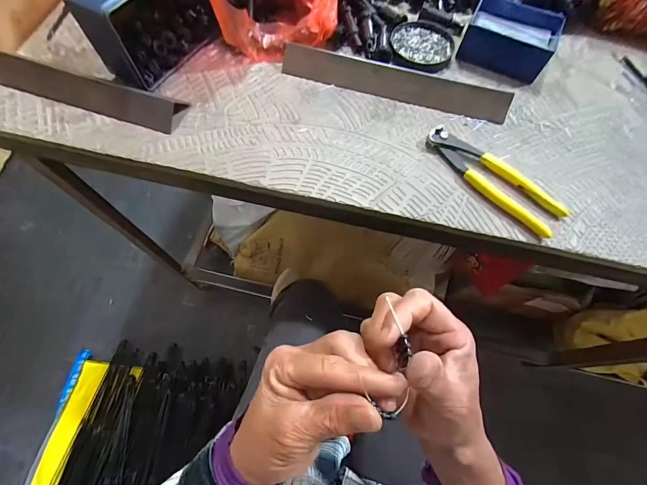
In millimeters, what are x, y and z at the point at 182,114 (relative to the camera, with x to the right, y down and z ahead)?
(-170, -154, 395)

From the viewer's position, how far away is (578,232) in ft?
1.153

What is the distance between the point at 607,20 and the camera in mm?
484

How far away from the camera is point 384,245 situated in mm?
1024

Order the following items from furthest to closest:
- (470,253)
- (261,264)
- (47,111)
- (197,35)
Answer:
1. (261,264)
2. (470,253)
3. (197,35)
4. (47,111)

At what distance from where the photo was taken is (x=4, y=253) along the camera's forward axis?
128.6 centimetres

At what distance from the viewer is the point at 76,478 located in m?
0.877

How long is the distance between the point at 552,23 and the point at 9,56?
691 millimetres

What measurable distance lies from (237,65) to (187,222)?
878mm

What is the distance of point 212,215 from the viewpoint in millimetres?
1096

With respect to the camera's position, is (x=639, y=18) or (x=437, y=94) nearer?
(x=437, y=94)

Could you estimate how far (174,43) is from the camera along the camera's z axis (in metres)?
0.420

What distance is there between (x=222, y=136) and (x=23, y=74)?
0.859 feet

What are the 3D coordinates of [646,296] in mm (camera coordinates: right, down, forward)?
(854, 143, 869)

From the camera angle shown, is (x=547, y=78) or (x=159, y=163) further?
(x=547, y=78)

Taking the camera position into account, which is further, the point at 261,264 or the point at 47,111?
the point at 261,264

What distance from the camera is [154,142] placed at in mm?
373

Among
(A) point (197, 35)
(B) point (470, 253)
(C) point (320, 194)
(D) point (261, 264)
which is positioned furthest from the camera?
(D) point (261, 264)

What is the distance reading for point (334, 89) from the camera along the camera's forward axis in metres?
0.425

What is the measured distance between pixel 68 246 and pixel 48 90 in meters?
1.315

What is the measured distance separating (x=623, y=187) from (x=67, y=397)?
134.7cm

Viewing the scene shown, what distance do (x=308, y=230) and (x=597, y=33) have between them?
0.783 meters

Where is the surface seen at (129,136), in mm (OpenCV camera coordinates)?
(-222, -120, 375)
